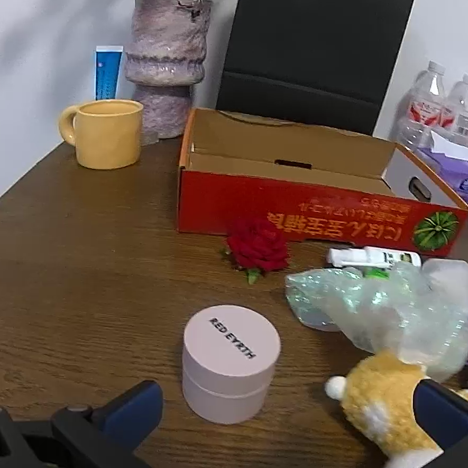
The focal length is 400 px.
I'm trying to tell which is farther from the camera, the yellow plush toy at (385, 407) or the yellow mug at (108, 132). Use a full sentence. Of the yellow plush toy at (385, 407) and the yellow mug at (108, 132), the one sitting further away is the yellow mug.
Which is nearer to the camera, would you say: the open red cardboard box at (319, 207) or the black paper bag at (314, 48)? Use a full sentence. Checking the open red cardboard box at (319, 207) against the black paper bag at (314, 48), the one with less depth is the open red cardboard box.
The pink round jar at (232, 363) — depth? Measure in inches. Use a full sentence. The pink round jar at (232, 363) has a depth from the camera of 8.2 inches.
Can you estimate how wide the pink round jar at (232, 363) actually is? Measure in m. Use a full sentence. A gripper closing on the pink round jar at (232, 363) needs an opening of about 0.052 meters.
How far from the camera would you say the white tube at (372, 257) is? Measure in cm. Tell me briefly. The depth of the white tube at (372, 257) is 38.0 centimeters.
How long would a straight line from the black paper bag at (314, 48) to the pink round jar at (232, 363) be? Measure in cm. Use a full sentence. distance from the black paper bag at (314, 48) to the pink round jar at (232, 363) is roughly 49.9 centimeters
